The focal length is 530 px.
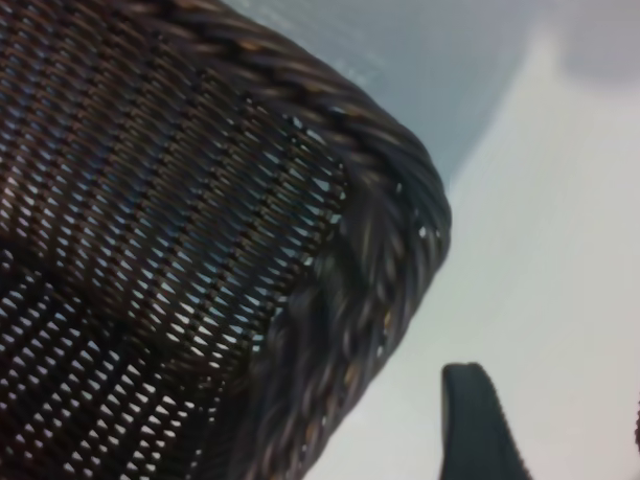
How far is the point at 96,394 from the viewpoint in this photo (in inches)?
12.40

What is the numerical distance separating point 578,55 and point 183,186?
8.59 inches

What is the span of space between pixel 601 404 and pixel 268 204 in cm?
20.2

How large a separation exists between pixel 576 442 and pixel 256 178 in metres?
0.217

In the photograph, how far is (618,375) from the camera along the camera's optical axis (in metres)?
0.278

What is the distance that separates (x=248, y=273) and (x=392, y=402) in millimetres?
105

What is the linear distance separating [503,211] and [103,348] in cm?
23.7

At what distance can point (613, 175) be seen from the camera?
274mm

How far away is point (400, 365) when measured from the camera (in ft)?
0.954

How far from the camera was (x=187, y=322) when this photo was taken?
30.2 cm

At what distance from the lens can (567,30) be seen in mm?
273

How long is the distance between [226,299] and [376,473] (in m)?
0.124

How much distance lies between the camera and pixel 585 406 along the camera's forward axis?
28.1 centimetres

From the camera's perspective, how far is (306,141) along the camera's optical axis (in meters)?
0.288

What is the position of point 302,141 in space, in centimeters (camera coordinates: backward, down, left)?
(-28.8, -5.3, 0.9)

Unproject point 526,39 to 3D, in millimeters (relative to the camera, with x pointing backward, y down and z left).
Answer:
(-275, -103, -106)

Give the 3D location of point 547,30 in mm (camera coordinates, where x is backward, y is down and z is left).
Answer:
(-274, -107, -116)

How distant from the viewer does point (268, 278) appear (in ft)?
0.970
